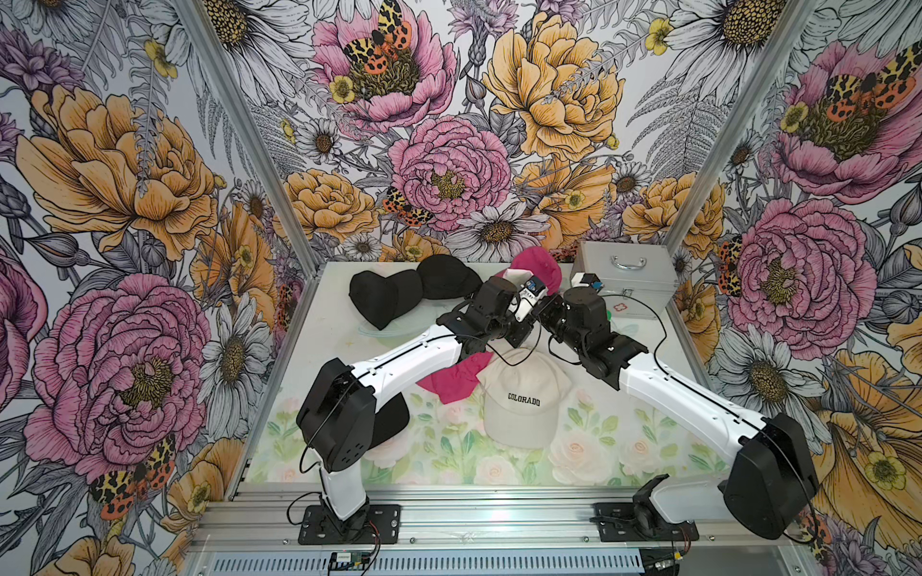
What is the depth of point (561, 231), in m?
1.174
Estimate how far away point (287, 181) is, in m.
1.033
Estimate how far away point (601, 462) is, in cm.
84.0
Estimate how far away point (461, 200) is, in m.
1.081
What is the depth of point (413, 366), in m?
0.536
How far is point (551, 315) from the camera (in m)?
0.730
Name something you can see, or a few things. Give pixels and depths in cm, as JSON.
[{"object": "black cap", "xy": [362, 287], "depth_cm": 112.3}]
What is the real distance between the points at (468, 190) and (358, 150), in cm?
31.2
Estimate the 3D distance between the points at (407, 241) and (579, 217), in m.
0.554
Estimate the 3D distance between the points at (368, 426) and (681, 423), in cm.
43.1
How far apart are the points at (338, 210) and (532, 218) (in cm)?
59.3
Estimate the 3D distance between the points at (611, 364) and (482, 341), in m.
0.214
